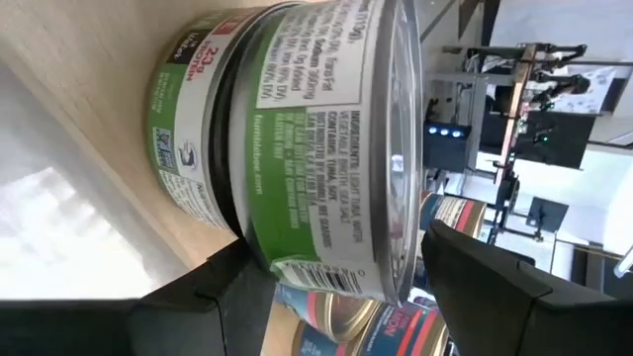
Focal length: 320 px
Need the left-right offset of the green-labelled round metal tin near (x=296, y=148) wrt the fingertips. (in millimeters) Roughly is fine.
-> 15 mm left
